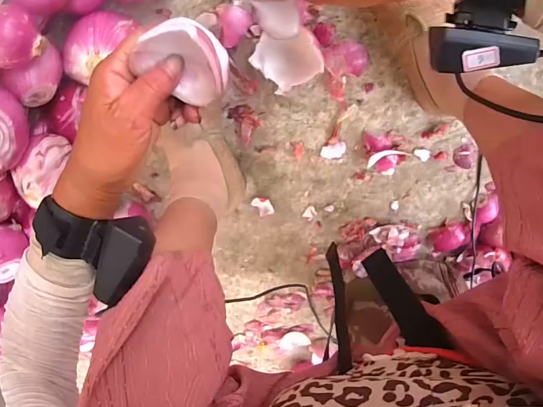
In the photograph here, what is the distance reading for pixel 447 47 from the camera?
0.670ft

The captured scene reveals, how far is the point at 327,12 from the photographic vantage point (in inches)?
15.78

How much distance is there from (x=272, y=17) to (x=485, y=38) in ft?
0.441

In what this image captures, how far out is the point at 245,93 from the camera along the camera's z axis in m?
0.463

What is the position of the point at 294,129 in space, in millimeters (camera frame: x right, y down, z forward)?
(28, -94, 496)

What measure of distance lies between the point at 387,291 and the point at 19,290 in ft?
1.158

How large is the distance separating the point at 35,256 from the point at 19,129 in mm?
149

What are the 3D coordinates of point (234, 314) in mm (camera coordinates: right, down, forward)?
(-74, 217, 757)

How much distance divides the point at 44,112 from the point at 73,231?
0.815ft

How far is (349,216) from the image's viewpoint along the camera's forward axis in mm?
590

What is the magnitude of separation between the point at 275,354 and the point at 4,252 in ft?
2.009

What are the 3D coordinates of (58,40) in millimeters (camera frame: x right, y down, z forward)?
(-271, -191, 412)

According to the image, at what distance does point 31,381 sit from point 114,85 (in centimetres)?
23.6

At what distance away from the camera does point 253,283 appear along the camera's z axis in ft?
2.261

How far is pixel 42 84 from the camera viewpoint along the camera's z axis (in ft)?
1.132

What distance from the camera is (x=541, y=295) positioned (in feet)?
0.562

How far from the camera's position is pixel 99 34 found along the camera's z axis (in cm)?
35.4

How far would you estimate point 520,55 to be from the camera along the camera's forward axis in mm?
198
